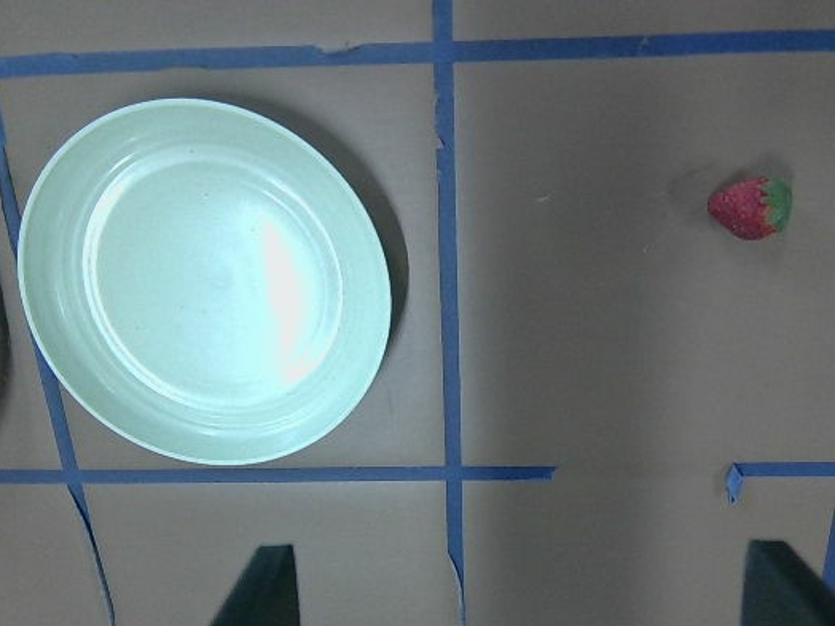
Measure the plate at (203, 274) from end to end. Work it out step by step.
Actual size ≈ 19.7 cm
Opposite edges: (66, 144), (342, 420)
Size in the image = √((342 − 66)² + (420 − 144)²) = 390 px
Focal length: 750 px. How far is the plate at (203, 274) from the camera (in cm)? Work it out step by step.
Distance = focal length × actual size / size in the image = 750 × 19.7 / 390 = 37.9 cm
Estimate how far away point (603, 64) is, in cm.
37.1
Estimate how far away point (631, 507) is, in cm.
46.4
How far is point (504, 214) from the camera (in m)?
0.400
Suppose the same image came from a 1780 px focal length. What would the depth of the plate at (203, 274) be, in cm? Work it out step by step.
Distance = focal length × actual size / size in the image = 1780 × 19.7 / 390 = 89.9 cm
